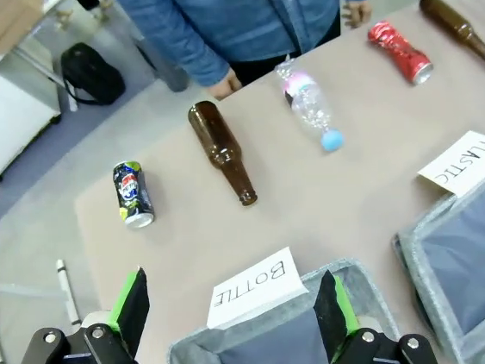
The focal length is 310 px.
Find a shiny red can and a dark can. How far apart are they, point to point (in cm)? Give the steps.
Shiny red can: at (399, 52), depth ≈ 41.1 cm
Dark can: at (133, 195), depth ≈ 52.1 cm
Difference across the image ≈ 50.6 cm
Depth difference = 52.1 − 41.1 = 11.0 cm
Distance = √(difference across the image² + depth difference²) = √(50.6² + 11.0²) = 51.8 cm
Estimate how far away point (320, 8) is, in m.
0.513
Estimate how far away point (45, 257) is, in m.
1.862
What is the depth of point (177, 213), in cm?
53.4
